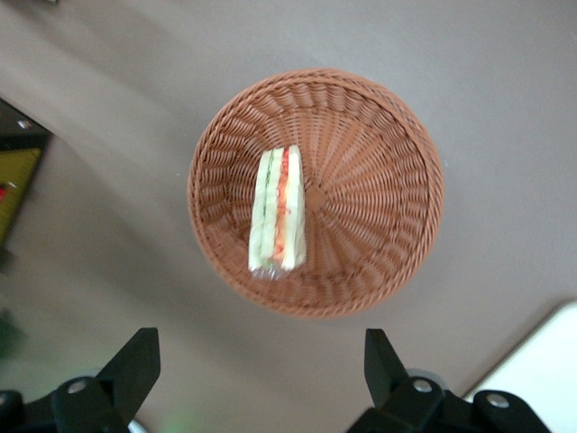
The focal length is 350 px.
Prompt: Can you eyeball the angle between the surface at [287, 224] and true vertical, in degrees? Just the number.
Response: 50

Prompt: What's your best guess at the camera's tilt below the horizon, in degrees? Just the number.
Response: 73

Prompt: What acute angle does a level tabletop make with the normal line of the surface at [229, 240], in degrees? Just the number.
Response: 33

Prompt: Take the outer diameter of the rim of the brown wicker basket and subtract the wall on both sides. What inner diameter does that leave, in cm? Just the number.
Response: 27.5

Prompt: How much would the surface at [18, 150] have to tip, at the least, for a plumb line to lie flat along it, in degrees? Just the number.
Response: 3

